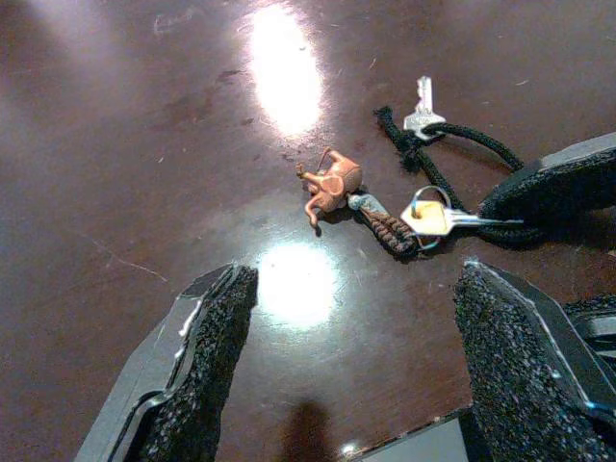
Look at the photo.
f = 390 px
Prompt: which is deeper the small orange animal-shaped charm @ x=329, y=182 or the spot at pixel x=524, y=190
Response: The small orange animal-shaped charm @ x=329, y=182.

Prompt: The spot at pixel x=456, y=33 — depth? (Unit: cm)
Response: Approx. 26.2 cm.

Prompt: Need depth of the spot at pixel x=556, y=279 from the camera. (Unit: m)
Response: Approx. 0.155 m.

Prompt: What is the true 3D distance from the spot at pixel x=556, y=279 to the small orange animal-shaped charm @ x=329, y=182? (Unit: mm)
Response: Approx. 102 mm.

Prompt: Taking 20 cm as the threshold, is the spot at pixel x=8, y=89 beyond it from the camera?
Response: Yes.

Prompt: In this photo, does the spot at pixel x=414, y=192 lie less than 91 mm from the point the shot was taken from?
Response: No.

